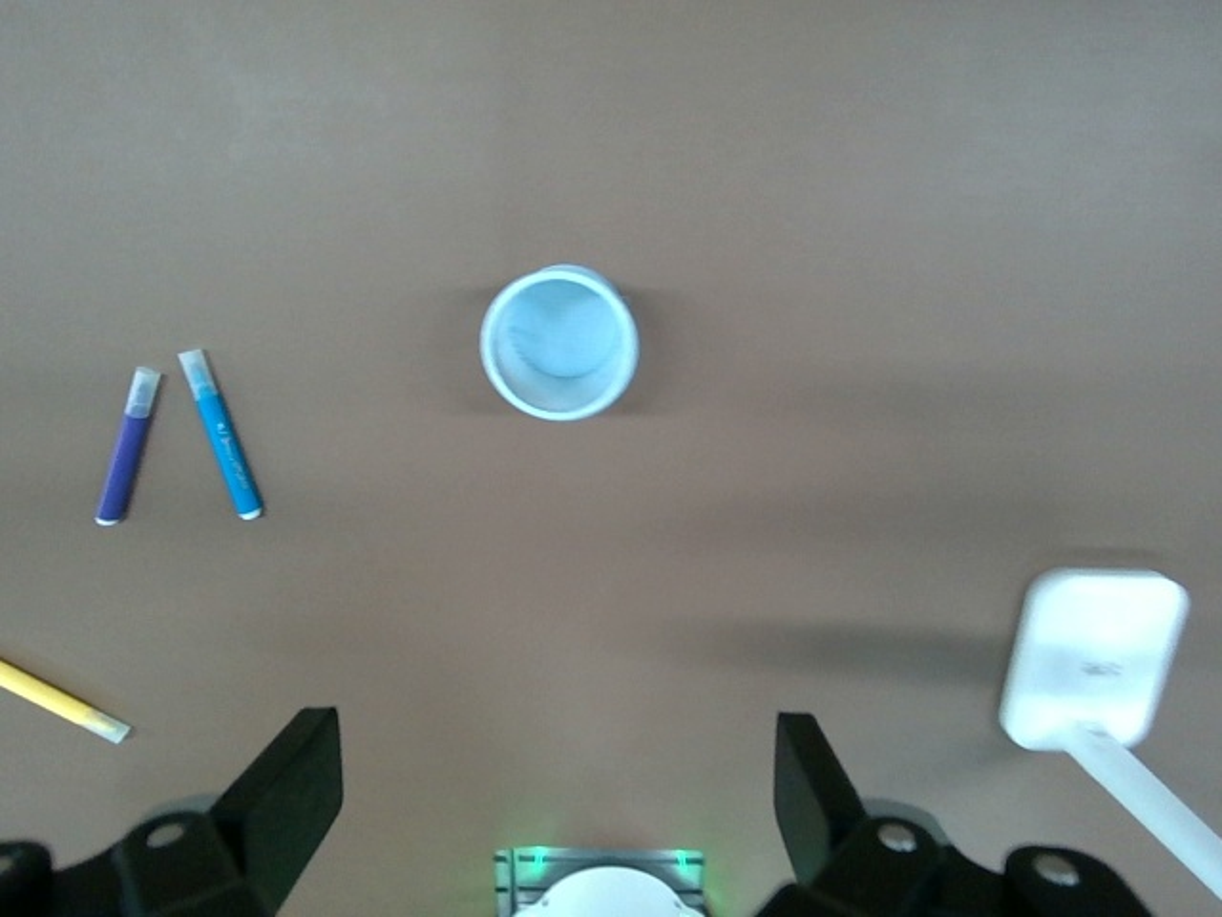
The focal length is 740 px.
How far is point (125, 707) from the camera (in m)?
0.629
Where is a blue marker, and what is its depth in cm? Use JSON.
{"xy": [214, 415], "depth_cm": 54.3}
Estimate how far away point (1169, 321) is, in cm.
53.2
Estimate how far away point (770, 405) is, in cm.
55.0
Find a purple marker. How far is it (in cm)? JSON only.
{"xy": [125, 459], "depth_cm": 55.2}
